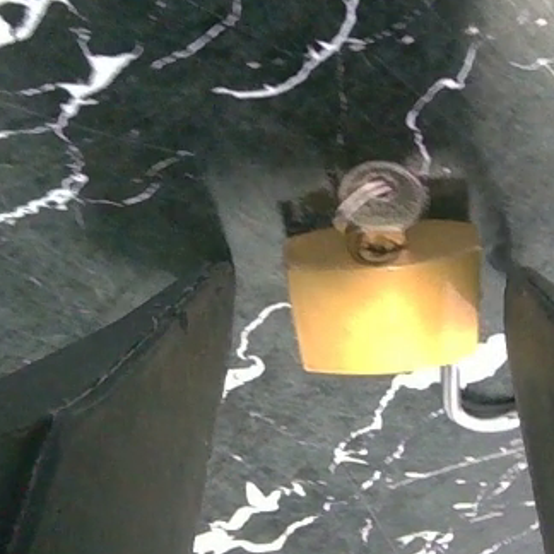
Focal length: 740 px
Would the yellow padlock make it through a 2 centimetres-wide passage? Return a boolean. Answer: False
